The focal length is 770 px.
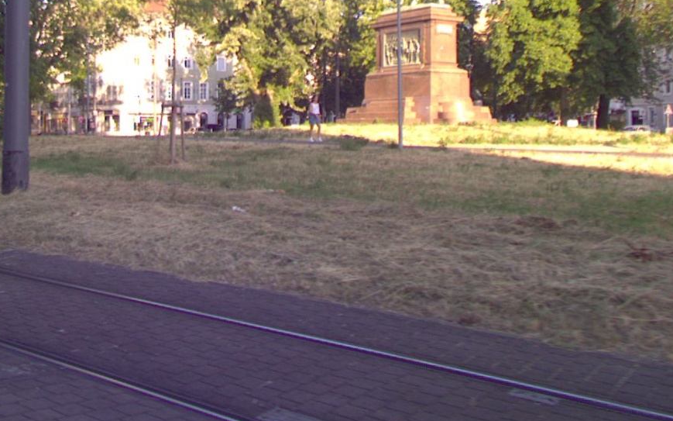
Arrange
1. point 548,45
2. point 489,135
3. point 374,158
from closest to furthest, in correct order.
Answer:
point 374,158 → point 489,135 → point 548,45

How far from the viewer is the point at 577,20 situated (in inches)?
2014

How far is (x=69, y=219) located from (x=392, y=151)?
46.3 feet

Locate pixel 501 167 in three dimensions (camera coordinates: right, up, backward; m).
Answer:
(3.45, 0.92, -17.05)

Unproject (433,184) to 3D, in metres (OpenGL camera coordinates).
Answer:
(1.59, 0.46, -13.35)

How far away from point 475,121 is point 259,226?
29.1 meters

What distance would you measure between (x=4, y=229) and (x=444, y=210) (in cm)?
561

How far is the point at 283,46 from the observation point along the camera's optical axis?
6907 cm

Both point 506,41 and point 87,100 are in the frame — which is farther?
point 506,41

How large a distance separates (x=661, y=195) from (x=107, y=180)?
30.1 ft

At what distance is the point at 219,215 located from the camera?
9527 mm

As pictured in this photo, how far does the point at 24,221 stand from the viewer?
9708 millimetres

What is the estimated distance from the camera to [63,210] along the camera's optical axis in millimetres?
10150

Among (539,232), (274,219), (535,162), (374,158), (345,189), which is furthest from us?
(374,158)

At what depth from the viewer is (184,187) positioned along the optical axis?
1296 cm

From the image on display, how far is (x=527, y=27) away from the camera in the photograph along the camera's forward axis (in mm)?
51256

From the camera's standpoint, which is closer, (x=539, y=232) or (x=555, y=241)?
(x=555, y=241)

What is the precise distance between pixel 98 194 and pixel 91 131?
32277 millimetres

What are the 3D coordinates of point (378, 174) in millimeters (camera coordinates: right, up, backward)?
(802, 701, -15691)

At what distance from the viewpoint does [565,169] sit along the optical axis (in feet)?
53.7

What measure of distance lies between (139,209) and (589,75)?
46032mm

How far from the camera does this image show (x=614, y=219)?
371 inches
